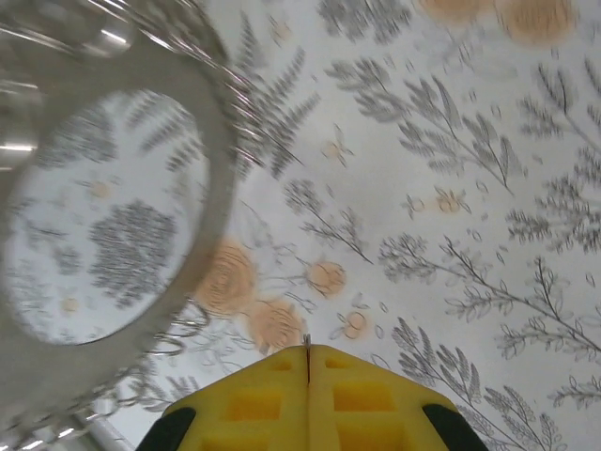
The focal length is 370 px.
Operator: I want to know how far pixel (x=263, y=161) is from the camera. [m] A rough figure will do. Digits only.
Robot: 0.20
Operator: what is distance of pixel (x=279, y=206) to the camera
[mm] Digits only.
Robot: 195
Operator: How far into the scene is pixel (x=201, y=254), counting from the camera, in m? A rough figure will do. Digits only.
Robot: 0.20
